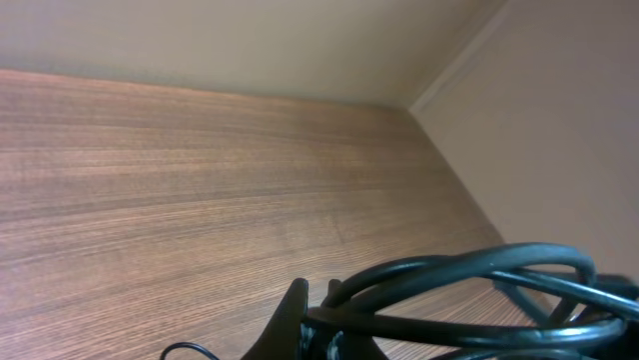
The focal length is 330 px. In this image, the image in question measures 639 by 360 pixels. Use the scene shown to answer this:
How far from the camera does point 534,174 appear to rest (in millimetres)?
731

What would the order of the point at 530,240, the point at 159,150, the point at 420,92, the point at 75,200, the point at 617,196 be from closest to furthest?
1. the point at 75,200
2. the point at 159,150
3. the point at 617,196
4. the point at 530,240
5. the point at 420,92

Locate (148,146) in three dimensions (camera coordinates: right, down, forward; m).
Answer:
(-0.244, -0.049, 0.458)

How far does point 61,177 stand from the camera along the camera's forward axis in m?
0.376

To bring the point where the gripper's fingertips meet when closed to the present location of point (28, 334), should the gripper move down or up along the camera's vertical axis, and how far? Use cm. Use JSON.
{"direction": "down", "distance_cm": 10.2}

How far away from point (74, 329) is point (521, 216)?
2.767 feet

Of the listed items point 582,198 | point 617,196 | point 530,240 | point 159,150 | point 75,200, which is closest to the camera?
point 75,200

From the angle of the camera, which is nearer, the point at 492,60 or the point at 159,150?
the point at 159,150

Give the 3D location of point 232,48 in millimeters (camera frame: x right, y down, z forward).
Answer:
(-153, -230, 559)

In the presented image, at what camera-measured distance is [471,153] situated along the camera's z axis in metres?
0.845

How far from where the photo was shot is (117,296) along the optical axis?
1.090 ft

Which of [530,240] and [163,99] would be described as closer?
[163,99]

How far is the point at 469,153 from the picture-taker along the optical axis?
847 millimetres

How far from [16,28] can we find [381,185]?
61.2 centimetres

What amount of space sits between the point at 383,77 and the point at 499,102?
28.7cm

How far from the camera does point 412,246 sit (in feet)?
1.995

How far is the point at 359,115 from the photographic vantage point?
0.808 meters

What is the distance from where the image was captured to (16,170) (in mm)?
357

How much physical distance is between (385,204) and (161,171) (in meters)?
0.406

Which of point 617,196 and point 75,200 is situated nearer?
point 75,200

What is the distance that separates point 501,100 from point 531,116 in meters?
0.080

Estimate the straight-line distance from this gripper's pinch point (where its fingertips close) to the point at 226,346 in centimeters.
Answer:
31.5

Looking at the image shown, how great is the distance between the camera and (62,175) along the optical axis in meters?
0.377

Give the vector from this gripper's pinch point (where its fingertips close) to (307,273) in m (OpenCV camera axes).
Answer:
(-0.018, 0.098, 0.365)

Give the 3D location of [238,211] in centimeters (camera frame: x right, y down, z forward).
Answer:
(-11.8, 4.4, 46.7)

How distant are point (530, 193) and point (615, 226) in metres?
0.159

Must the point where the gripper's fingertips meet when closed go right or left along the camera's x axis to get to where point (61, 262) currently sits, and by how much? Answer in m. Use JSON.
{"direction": "left", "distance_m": 0.263}
